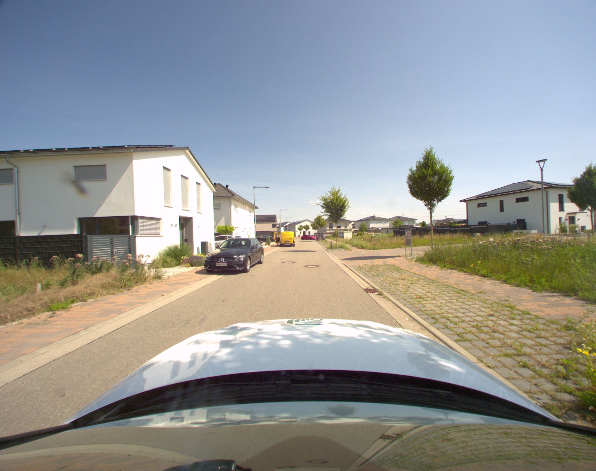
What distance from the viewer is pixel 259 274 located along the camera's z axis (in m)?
8.73

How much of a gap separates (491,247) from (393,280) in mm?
4223

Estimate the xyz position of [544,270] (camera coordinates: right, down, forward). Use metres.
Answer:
(5.86, 0.87, 5.39)

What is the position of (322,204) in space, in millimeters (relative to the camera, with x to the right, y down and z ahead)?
(1938, -2762, 20918)

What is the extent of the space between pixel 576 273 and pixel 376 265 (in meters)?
5.69

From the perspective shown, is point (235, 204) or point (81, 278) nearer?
point (81, 278)

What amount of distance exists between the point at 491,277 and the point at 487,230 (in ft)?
110

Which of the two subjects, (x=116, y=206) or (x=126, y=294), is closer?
(x=126, y=294)

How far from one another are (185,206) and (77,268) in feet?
32.1

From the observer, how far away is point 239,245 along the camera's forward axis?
40.3 feet

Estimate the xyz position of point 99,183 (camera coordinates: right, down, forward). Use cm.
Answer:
(-968, -238, 1065)

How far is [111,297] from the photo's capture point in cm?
559

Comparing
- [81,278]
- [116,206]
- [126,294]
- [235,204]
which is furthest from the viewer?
[235,204]

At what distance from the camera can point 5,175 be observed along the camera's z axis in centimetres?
1092

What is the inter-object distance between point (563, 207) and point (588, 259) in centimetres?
3596

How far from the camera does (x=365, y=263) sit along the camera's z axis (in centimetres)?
1085

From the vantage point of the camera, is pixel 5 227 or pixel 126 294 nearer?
pixel 126 294

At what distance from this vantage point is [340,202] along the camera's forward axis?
20242mm

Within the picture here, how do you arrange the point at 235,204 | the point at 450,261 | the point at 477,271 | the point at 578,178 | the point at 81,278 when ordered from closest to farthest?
1. the point at 81,278
2. the point at 477,271
3. the point at 450,261
4. the point at 578,178
5. the point at 235,204

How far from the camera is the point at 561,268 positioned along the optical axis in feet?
16.9

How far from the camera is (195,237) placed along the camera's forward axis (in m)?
16.4

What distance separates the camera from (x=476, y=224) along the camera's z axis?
37180 millimetres

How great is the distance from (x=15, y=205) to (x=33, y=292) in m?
9.38
